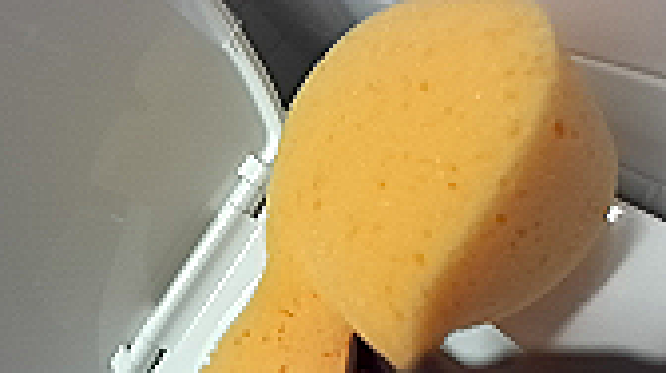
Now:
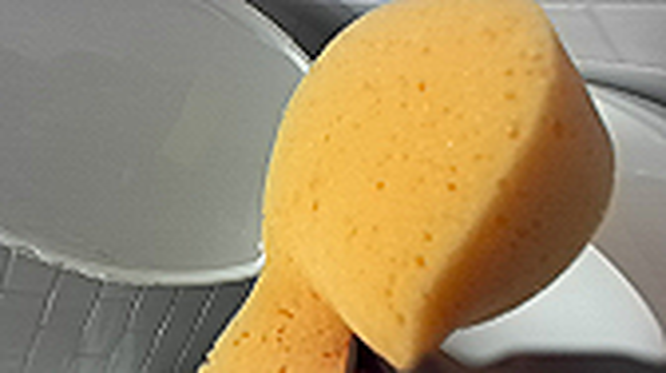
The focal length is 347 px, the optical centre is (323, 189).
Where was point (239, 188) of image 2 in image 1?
[92, 267]
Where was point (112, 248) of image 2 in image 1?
out of view
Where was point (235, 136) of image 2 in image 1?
[100, 177]
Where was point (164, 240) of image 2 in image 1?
out of view
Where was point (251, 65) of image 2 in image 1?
[155, 56]
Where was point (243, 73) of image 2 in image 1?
[136, 66]
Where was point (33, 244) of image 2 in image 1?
out of view
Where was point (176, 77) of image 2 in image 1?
out of view
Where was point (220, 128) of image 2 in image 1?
[68, 158]
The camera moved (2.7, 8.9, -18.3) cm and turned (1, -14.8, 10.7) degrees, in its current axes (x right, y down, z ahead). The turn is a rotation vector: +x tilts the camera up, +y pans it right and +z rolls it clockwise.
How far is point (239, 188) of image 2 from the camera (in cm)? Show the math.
Match in image 1: (92, 267)
Lens distortion: small
Corrected for the turn = (92, 267) rotated by (-1, 14.8, -10.7) degrees = (219, 293)
Shift in y = 293 − 188 = 105 px
Pixels from centre = 293 − 189 = 104 px
Depth = (focal length × move down − pixels from centre × move ahead) / shift = (347 × 8.9 − 104 × (-18.3)) / 105 = (3088.3 − (-1903.2)) / 105 = 4991.5 / 105 = 47.5 cm
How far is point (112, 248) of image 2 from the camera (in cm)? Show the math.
Match in image 1: out of view, so can't triangulate
Depth ≈ 42.6 cm
